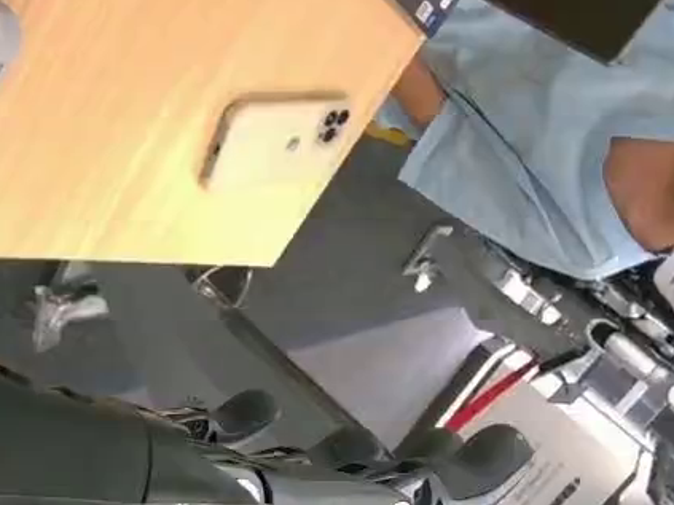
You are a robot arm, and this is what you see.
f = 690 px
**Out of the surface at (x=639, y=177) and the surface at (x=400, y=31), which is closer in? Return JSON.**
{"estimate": "surface at (x=400, y=31)"}

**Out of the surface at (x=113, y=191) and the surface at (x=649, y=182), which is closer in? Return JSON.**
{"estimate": "surface at (x=113, y=191)"}

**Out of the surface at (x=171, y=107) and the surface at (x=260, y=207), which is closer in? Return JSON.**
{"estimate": "surface at (x=171, y=107)"}

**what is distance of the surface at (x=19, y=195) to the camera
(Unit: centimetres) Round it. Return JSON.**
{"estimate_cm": 42}

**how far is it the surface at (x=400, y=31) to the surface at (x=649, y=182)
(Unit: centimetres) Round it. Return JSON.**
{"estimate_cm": 39}

